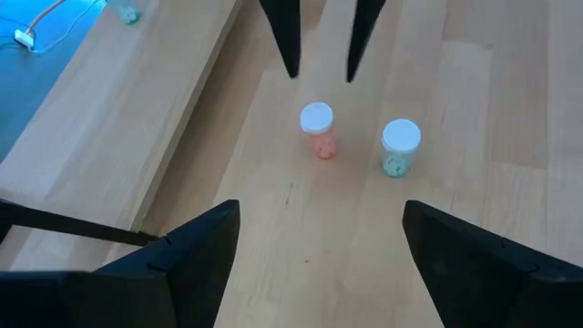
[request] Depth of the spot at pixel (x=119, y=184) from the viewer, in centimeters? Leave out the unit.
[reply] 27.5
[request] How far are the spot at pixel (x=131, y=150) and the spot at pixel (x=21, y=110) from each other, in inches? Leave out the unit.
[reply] 83.2
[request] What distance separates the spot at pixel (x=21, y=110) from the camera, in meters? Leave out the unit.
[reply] 1.757
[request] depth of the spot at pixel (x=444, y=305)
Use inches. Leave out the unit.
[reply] 3.2
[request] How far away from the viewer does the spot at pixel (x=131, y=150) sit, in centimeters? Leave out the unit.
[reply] 28.8
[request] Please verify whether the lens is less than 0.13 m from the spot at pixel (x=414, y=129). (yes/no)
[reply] no
